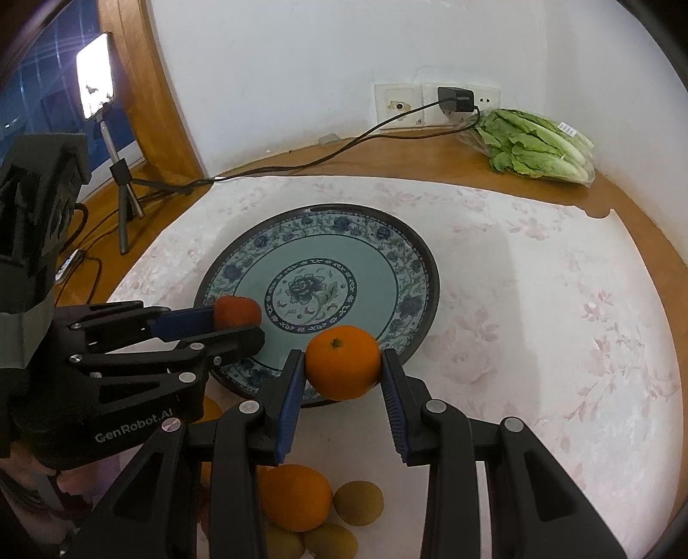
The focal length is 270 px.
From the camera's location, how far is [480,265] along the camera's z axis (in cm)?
18.6

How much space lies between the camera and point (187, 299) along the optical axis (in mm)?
210

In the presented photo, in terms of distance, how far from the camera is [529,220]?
0.212 metres

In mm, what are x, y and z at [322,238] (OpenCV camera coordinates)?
(-19, -44, 225)

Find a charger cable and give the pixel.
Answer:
[349,145]

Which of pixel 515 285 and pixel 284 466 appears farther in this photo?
pixel 515 285

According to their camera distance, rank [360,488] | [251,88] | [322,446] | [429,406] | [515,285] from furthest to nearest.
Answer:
[251,88] > [515,285] > [322,446] > [360,488] > [429,406]

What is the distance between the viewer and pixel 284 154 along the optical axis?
1.370ft

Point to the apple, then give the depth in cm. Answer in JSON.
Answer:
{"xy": [238, 310], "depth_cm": 15.1}

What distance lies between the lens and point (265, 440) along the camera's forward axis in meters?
0.065

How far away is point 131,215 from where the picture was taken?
14.53 inches

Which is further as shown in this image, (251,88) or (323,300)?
(251,88)

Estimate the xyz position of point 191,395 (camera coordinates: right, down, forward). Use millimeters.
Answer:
(-57, 39, 81)

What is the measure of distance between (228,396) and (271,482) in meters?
0.074

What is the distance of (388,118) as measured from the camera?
1.308 feet

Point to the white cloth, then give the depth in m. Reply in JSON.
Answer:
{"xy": [537, 301], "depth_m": 0.156}

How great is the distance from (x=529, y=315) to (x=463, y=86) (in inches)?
18.14

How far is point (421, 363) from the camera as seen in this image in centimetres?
14.7

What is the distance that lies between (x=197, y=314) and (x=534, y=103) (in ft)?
2.331

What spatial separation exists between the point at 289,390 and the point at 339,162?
34.5 cm

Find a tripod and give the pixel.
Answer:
(120, 172)
